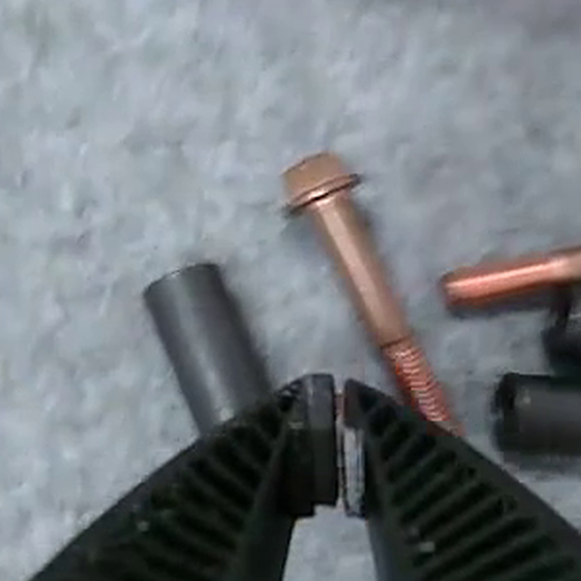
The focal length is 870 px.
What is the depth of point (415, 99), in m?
0.208
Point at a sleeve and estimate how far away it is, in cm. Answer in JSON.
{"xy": [203, 342], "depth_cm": 17.2}
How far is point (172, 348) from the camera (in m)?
0.174
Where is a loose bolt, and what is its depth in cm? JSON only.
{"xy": [361, 269], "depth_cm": 18.5}
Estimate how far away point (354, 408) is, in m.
0.121
